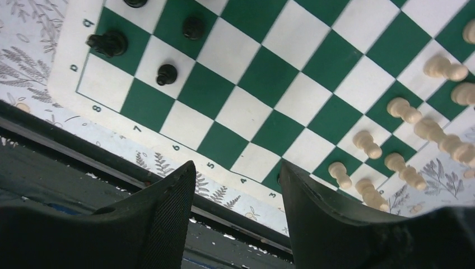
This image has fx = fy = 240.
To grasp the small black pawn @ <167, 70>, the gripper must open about 1.5 centimeters.
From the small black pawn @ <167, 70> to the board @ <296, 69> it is 10.1 centimeters.
